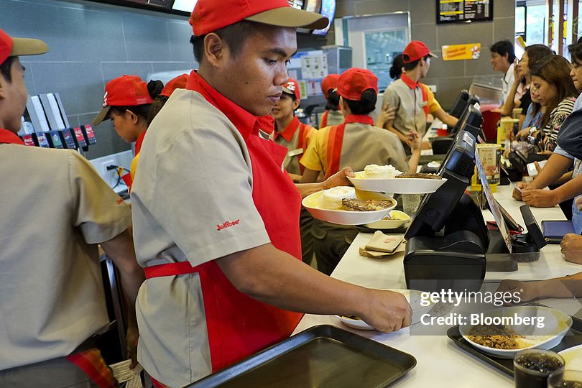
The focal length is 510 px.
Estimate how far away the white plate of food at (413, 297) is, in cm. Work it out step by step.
Edge pixels: (336, 317), (434, 304)
Actual size ≈ 29.3 cm
Size in the image = √((434 - 336)² + (317 - 304)²) = 99 px
Depth = focal length × actual size / size in the image = 510 × 29.3 / 99 = 150.9 cm
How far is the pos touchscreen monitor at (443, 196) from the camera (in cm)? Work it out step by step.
Edge pixels: (466, 130), (407, 239)
Actual size ≈ 39.6 cm
Size in the image = √((466 - 407)² + (239 - 130)²) = 124 px
Depth = focal length × actual size / size in the image = 510 × 39.6 / 124 = 162.9 cm
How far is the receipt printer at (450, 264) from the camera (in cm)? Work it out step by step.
Edge pixels: (403, 260), (486, 260)
Actual size ≈ 26.3 cm
Size in the image = 486 - 403 = 83 px
Depth = focal length × actual size / size in the image = 510 × 26.3 / 83 = 161.6 cm
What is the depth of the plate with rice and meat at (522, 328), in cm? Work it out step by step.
Edge pixels: (465, 341), (571, 318)
Actual size ≈ 27.8 cm
Size in the image = √((571 - 465)² + (341 - 318)²) = 108 px
Depth = focal length × actual size / size in the image = 510 × 27.8 / 108 = 131.3 cm
